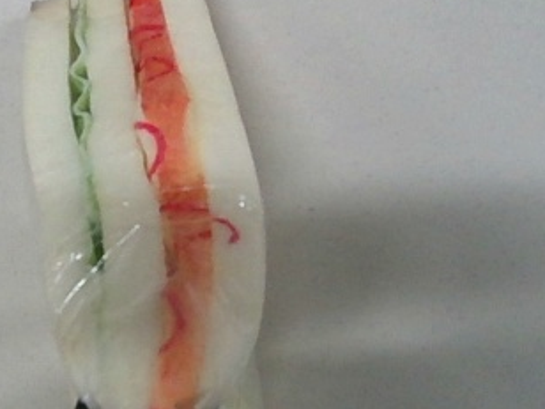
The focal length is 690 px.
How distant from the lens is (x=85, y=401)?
0.126 meters

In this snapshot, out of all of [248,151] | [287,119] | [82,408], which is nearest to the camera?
[82,408]

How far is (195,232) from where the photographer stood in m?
0.141

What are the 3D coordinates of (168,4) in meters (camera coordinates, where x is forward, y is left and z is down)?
(0.175, 0.027, -0.052)

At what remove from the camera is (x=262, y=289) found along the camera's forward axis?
0.142 m

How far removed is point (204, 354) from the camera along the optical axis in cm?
12.9

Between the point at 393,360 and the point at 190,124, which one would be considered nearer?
the point at 190,124

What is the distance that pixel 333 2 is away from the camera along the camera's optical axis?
20.3cm

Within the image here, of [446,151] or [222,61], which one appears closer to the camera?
[222,61]

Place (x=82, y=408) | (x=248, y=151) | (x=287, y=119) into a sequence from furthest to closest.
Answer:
(x=287, y=119)
(x=248, y=151)
(x=82, y=408)

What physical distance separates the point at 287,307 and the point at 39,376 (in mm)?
80

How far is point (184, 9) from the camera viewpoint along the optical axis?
174 millimetres

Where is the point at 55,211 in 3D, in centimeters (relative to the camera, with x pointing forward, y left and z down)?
(14.6, 4.7, 0.2)

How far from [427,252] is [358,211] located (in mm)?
25

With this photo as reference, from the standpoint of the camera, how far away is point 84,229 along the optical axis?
0.143 m

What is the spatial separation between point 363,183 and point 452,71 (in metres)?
0.043

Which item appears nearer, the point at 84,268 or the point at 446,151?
the point at 84,268

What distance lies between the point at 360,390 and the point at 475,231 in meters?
0.061

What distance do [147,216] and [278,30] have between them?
8.6 cm

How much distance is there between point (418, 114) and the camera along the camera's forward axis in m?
0.211

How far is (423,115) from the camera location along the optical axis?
0.211 meters

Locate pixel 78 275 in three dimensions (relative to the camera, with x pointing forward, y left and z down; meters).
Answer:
(0.138, 0.040, 0.014)

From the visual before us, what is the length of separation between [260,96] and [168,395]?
106 millimetres
